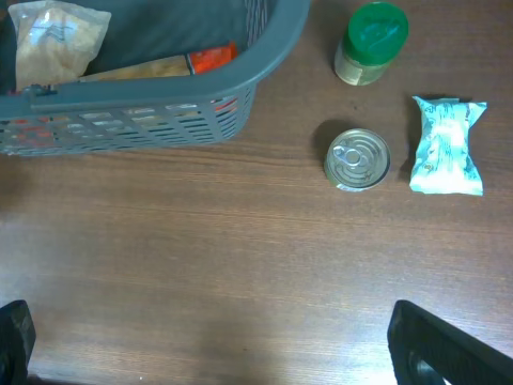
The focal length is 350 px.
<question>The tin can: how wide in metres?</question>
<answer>0.08</answer>
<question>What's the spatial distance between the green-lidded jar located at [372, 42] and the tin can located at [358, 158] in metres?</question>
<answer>0.13</answer>
